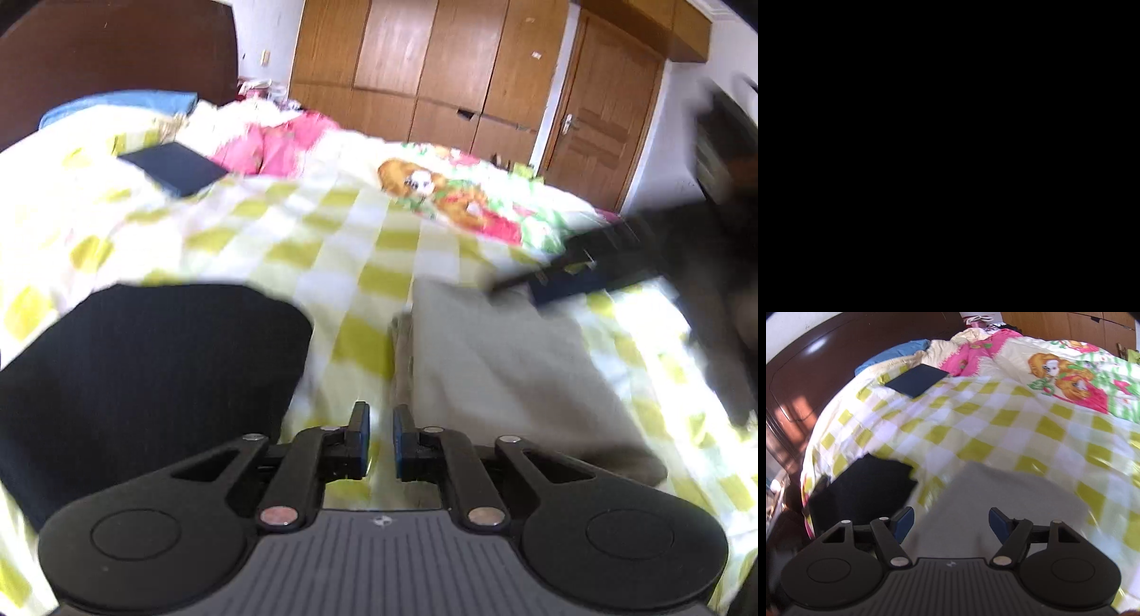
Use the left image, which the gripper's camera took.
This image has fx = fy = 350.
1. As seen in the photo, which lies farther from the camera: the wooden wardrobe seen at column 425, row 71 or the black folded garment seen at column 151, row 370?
wooden wardrobe
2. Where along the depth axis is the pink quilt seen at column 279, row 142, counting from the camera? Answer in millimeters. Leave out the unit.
735
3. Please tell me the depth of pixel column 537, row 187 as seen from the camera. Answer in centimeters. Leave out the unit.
102.2
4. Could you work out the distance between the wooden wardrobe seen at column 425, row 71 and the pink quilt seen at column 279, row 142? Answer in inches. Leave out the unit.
66.0
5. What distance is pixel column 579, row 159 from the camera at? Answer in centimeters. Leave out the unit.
244.5
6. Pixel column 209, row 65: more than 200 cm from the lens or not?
No.
